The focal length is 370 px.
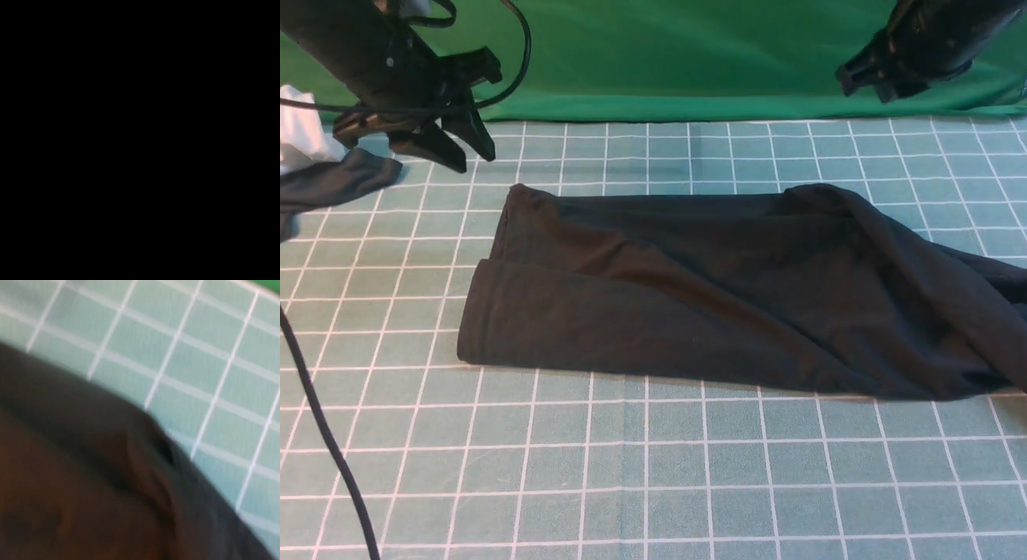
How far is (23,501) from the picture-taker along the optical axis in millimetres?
265

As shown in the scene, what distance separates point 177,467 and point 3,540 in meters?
0.125

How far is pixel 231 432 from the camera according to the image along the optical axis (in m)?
0.281

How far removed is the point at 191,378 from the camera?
0.941 feet

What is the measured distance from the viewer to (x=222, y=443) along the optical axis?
280mm

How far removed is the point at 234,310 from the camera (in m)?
0.298

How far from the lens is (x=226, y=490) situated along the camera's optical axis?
0.900 feet

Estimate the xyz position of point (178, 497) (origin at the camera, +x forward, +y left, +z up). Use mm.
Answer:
(262, -27, -55)

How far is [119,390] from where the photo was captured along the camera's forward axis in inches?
11.08

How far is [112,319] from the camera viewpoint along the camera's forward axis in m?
0.290

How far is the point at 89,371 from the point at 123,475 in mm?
80

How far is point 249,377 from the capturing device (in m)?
0.289

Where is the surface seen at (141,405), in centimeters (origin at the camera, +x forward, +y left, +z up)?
(28.1, -0.1, 1.1)

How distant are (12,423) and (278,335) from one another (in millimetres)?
213

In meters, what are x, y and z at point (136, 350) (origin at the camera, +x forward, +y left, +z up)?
(0.287, 0.002, 0.053)

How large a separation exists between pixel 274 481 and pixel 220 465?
4.5 cm

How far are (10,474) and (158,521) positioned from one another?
4.12 inches

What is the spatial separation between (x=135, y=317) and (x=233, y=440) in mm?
120
